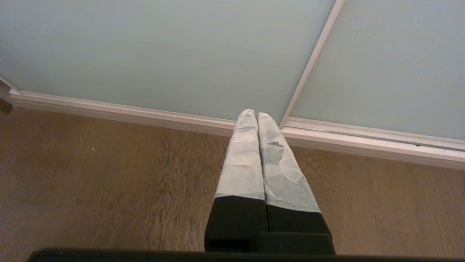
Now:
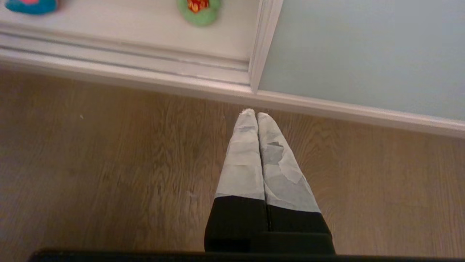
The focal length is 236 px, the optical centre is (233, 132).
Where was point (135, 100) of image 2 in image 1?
[143, 134]
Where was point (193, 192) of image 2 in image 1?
[193, 219]
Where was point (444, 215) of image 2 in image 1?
[436, 241]
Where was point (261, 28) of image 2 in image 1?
[253, 69]
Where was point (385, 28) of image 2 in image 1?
[350, 68]
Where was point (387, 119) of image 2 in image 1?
[370, 149]
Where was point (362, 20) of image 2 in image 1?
[331, 62]
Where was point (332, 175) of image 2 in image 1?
[325, 203]
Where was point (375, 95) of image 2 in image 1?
[355, 126]
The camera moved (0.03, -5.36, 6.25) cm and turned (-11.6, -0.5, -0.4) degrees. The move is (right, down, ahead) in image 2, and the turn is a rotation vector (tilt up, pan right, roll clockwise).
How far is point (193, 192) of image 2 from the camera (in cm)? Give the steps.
In image 1: (193, 219)
Lens distortion: small
Corrected for the turn = (193, 219) rotated by (11.6, 0.5, 0.4) degrees = (197, 168)
Disparity in y = 168 - 192 = -24 px
Pixels from centre = 168 - 132 = 36 px
Depth = (focal length * move down - pixels from centre * move ahead) / disparity = (236 * (-5.36) - 36 * 6.25) / (-24) = (-1264.96 - 225) / (-24) = -1489.96 / (-24) = 62.1 cm
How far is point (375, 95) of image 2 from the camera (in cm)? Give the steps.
In image 1: (355, 126)
Lens distortion: small
Corrected for the turn = (355, 126) rotated by (11.6, 0.5, 0.4) degrees = (361, 78)
Disparity in y = 78 - 95 = -17 px
Pixels from centre = 78 - 132 = -54 px
Depth = (focal length * move down - pixels from centre * move ahead) / disparity = (236 * (-5.36) - (-54) * 6.25) / (-17) = (-1264.96 - (-337.5)) / (-17) = -927.46 / (-17) = 54.6 cm
